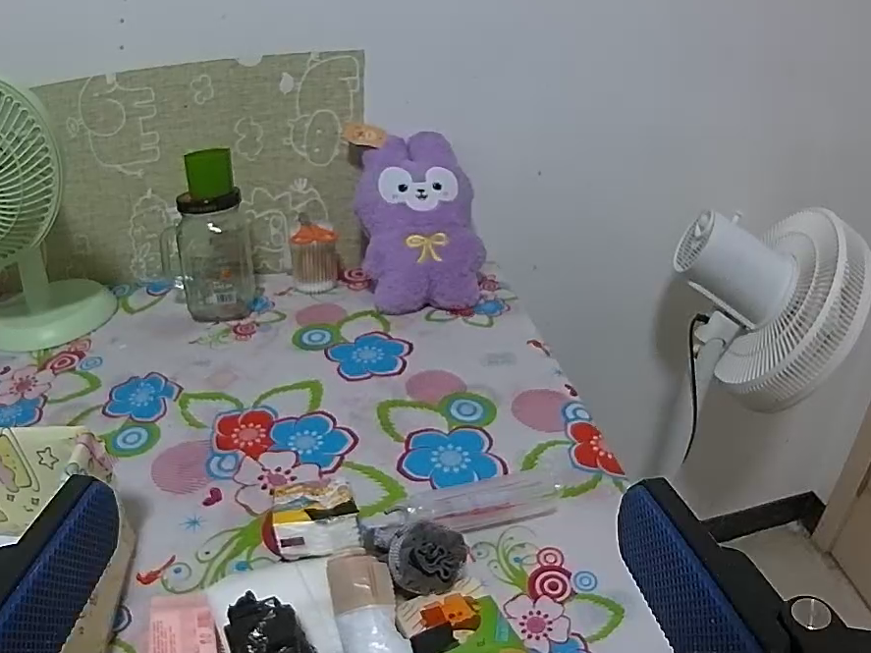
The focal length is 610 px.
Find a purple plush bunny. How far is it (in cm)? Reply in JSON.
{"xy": [421, 225], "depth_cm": 66.1}
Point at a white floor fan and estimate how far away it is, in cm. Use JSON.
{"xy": [778, 305], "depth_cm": 64.3}
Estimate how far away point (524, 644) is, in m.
0.27
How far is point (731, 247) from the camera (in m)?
0.65
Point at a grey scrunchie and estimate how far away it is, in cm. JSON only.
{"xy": [429, 555], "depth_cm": 29.4}
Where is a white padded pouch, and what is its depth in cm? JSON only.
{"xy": [371, 648], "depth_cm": 26.7}
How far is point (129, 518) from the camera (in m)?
0.39
